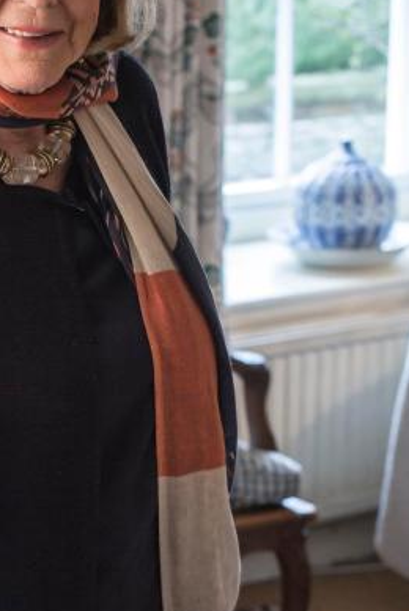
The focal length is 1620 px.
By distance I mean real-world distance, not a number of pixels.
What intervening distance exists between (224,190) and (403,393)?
2.70ft

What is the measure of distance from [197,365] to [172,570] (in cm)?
18

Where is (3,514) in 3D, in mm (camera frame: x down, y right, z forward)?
(165, -159, 1270)

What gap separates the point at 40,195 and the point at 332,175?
99.7 inches

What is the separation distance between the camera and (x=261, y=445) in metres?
3.38

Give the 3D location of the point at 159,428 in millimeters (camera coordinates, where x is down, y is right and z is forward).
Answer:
(105, -38, 1382)

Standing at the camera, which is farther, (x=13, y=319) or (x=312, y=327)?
(x=312, y=327)

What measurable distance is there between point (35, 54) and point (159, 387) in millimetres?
301

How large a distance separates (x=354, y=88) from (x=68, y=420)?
312 cm

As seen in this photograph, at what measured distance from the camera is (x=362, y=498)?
13.2 feet

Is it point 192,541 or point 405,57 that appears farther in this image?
point 405,57

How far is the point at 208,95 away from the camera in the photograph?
3.46 m

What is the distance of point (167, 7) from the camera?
11.0 ft

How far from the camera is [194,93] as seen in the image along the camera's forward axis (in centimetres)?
344

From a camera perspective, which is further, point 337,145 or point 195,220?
point 337,145

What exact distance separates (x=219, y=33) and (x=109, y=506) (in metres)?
2.19

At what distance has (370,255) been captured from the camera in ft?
12.9

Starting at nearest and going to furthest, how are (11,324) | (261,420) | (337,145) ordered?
(11,324) → (261,420) → (337,145)

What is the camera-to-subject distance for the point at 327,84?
4226 millimetres

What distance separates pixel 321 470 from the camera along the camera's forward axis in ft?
12.9

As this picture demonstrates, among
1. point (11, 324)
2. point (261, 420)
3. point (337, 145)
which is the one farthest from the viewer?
point (337, 145)

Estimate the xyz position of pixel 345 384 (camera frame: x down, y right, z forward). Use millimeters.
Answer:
(188, 335, 3879)

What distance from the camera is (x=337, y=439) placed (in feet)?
12.8
